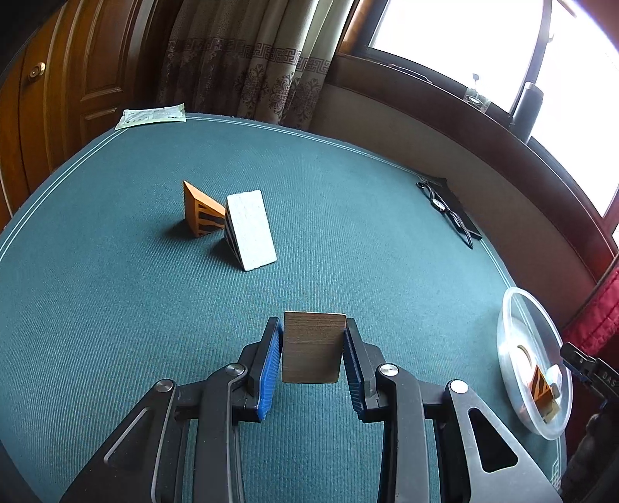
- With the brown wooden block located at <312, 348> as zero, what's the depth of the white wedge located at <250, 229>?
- 6.9 cm
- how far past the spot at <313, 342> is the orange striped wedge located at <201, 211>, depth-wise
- 5.9 cm
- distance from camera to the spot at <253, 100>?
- 57.8 cm
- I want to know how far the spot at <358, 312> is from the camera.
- 18.3 cm
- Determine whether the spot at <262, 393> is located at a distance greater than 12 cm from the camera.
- nope
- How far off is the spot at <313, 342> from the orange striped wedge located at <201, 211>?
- 12.9 cm
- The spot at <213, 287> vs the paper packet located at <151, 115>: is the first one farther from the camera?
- nope
